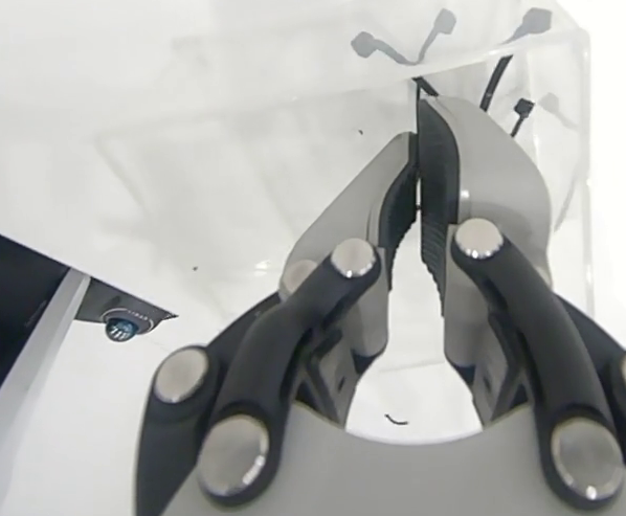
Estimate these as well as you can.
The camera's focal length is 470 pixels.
Question: In the actual world, the spot at pixel column 584, row 362 is how far from the spot at pixel column 131, row 246? Measure in centimetres. A rough figure will do.
Answer: 15

Question: In the actual world, the spot at pixel column 417, row 9 is how far from the spot at pixel column 73, row 43? Measure in centimetres. A rough figure will do.
Answer: 9

Question: In the actual world, the spot at pixel column 199, row 18 is how far from the spot at pixel column 444, row 409? Measure in centimetres. A rough figure will do.
Answer: 20

Question: Which lies at a shorter distance from the camera: the spot at pixel column 444, row 409 or the spot at pixel column 417, row 9?
Answer: spot at pixel column 417, row 9

Question: Compute the depth of the spot at pixel column 131, row 246 in camera coordinates. Measure in centimetres. A rough figure will do.
Answer: 18

Question: quick q: the spot at pixel column 199, row 18 under 5.9 cm from the cam? Yes or no?
Answer: no

Question: Figure out whether the spot at pixel column 73, row 43 or the spot at pixel column 584, row 362 is nearer the camera.
Answer: spot at pixel column 584, row 362

Question: Along the viewing direction, how far away is the spot at pixel column 16, row 275? Measure in centimetres. A rough figure will do.
Answer: 53

